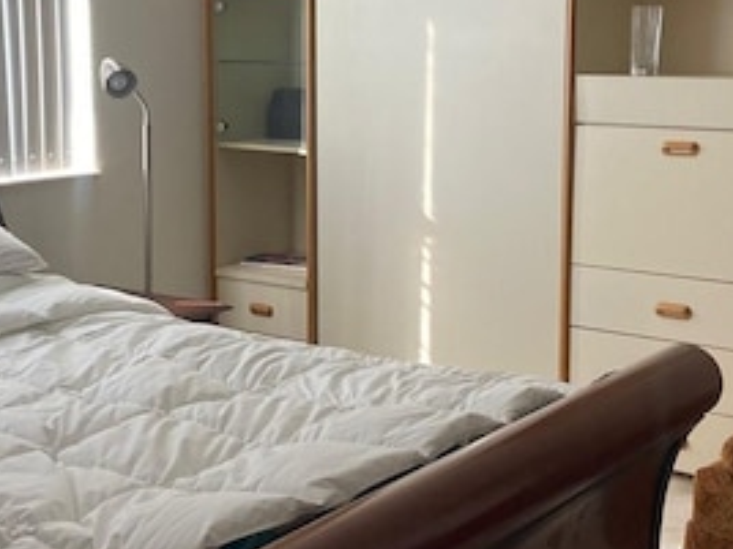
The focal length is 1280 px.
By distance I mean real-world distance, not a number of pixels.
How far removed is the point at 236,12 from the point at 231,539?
3.28m

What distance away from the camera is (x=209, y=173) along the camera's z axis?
15.5ft

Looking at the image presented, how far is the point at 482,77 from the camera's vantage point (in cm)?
402

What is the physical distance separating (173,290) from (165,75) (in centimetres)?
78

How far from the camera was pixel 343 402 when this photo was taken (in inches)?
96.2

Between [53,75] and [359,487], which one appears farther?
[53,75]

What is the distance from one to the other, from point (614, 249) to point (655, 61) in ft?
1.95

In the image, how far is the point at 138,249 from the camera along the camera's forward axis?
450cm

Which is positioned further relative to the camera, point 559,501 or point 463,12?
point 463,12

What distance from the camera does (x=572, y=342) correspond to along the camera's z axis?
395 centimetres

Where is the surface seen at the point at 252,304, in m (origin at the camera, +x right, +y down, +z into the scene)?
(-0.42, 0.11, 4.71)

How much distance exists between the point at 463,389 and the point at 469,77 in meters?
1.78

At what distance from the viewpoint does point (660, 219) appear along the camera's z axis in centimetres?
371

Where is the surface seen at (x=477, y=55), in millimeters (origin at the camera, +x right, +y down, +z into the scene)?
(350, -690, 4022)

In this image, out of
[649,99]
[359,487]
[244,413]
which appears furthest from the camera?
[649,99]

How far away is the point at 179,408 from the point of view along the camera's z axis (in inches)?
95.8

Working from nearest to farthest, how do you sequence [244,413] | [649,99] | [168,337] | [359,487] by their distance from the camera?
[359,487], [244,413], [168,337], [649,99]

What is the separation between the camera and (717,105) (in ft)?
11.7

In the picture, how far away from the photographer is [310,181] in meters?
4.47

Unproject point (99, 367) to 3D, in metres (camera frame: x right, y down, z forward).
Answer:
(-0.56, 0.19, 2.71)

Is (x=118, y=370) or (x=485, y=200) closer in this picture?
(x=118, y=370)

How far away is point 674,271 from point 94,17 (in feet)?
6.75

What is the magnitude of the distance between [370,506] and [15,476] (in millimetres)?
640
